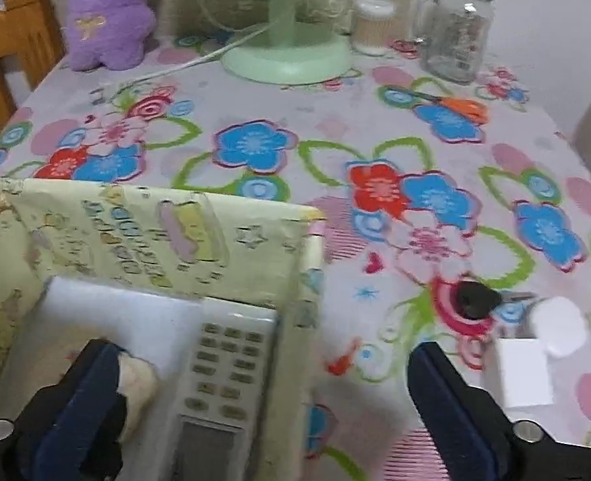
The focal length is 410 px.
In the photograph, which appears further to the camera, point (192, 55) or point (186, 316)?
point (192, 55)

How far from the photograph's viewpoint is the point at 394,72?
49.0 cm

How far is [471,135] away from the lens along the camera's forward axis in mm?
408

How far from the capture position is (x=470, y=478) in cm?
7.1

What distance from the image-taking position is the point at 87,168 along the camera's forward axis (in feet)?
1.133

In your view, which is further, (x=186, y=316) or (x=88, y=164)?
(x=88, y=164)

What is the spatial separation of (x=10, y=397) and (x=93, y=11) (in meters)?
0.459

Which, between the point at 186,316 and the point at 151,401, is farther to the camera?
the point at 186,316

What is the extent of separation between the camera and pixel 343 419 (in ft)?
0.712

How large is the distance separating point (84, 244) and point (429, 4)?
0.508 m

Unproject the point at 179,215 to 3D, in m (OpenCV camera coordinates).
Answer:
(-0.056, -0.012, 0.192)

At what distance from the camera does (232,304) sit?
23.0 centimetres

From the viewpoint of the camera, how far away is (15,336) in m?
0.214

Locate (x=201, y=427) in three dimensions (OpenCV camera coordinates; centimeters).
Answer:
(-4.5, 9.3, 18.3)

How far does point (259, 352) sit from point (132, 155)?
24.3cm

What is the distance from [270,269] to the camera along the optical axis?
211mm

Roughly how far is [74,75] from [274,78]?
0.286 meters
